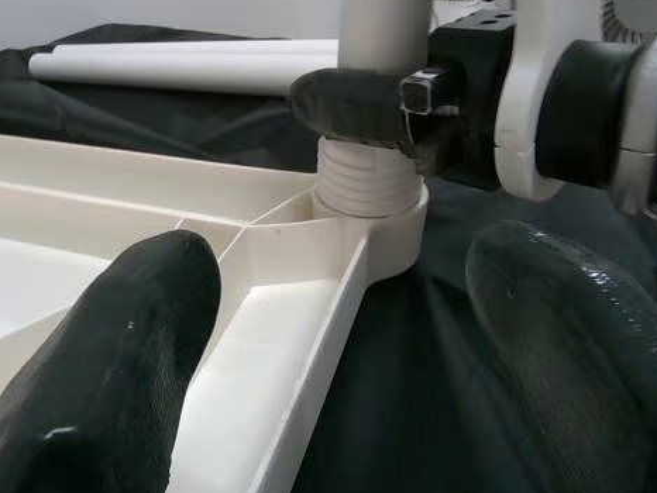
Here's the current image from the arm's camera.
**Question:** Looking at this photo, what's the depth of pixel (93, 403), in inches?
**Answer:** Approx. 2.3 inches.

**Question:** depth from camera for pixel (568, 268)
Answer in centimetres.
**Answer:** Approx. 7.9 centimetres.

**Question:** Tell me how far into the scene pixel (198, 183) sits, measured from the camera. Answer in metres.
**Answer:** Approx. 0.298 metres.

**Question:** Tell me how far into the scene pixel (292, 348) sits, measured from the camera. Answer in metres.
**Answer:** Approx. 0.238 metres.

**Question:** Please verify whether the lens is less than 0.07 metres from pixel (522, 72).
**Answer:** Nope.

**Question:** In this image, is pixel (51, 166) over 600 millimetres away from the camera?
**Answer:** Nope.

